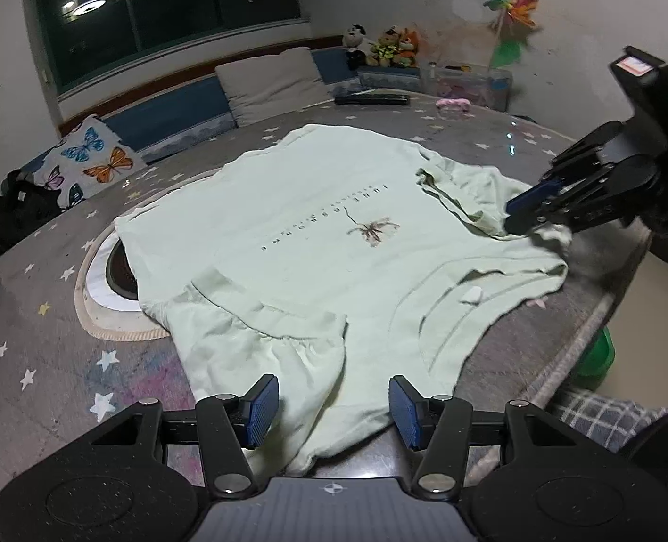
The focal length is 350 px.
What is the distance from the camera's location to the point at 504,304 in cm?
22.0

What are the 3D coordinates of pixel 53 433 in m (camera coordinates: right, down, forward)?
(-0.214, 0.118, 0.178)

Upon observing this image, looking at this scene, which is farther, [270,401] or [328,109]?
[328,109]

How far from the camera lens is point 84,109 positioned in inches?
72.31

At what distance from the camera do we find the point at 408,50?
1847 mm

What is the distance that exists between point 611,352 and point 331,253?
0.864 m

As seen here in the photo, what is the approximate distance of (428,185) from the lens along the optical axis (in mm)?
347

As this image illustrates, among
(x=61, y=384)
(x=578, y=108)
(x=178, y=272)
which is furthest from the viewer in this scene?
(x=578, y=108)

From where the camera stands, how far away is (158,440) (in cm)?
7.1

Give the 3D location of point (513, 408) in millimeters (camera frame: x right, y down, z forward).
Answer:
(52, 39, 86)

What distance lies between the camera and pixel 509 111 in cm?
156.8

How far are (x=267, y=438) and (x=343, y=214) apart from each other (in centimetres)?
22.4

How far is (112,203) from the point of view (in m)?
0.488

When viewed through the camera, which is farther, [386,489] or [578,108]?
[578,108]

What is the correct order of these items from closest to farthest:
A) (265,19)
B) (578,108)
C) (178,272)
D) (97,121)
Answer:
1. (178,272)
2. (578,108)
3. (97,121)
4. (265,19)

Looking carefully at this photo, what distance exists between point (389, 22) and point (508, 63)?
999 mm

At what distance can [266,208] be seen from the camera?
1.208 feet

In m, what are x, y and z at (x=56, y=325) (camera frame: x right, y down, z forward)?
(-0.288, 0.050, 0.274)

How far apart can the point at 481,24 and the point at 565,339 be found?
193.0cm

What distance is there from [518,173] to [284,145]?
33.4 centimetres

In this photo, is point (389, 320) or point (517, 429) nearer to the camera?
point (517, 429)

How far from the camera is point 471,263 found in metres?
0.248

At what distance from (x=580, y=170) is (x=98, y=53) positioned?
2.998 meters
